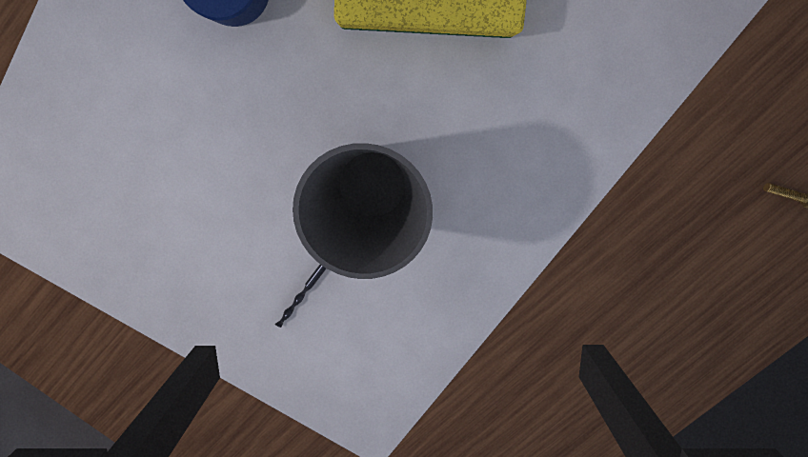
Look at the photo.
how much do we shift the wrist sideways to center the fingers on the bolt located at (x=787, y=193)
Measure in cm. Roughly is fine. Just about 26 cm right.
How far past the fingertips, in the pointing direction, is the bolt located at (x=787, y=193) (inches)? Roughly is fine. About 8 in.
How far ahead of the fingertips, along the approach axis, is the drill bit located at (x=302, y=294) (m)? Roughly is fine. Around 0.20 m to go.
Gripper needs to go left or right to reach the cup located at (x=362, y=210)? Left, no doubt.
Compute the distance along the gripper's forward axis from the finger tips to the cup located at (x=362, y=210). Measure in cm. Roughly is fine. Around 20 cm forward.
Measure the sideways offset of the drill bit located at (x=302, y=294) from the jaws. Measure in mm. Roughly 73 mm left for the drill bit located at (x=302, y=294).
